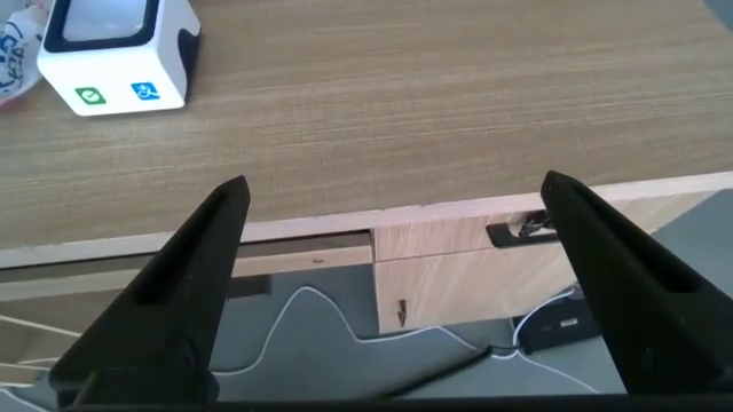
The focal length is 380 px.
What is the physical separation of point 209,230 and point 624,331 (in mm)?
100

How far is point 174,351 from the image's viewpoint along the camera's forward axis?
0.071 m

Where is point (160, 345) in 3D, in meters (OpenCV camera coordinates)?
(-0.037, 0.026, 0.067)

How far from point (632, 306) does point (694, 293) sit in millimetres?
11

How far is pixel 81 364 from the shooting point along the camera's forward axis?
63 mm

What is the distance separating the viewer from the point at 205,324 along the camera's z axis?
0.284 feet

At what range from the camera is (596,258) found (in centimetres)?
9.3

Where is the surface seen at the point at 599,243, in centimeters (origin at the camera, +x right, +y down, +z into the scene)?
(5.9, 1.0, 9.2)

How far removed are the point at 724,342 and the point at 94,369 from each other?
0.352 feet

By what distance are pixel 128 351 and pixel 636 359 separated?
100 mm

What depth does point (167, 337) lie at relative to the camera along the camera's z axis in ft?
0.226

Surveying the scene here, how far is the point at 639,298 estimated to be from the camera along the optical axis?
0.077m

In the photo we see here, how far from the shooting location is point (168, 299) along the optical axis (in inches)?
3.08

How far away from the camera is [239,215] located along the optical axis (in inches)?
4.56

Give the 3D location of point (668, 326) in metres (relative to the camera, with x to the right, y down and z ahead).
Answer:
(0.057, 0.023, 0.070)

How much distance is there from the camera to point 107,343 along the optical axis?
0.066 m

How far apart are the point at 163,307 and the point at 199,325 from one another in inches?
0.47
